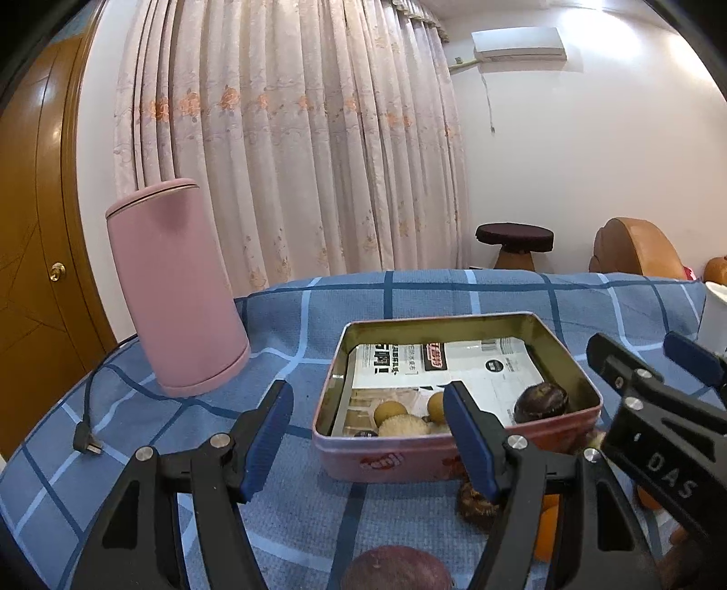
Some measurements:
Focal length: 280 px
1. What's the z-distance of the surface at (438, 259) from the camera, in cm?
209.9 cm, roughly.
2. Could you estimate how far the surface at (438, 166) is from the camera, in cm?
It's about 186.3 cm away.
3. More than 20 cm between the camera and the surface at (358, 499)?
no
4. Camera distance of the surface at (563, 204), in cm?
Roughly 179.8 cm.
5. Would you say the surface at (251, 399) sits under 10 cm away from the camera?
no
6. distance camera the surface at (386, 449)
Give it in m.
Estimated at 0.147 m.
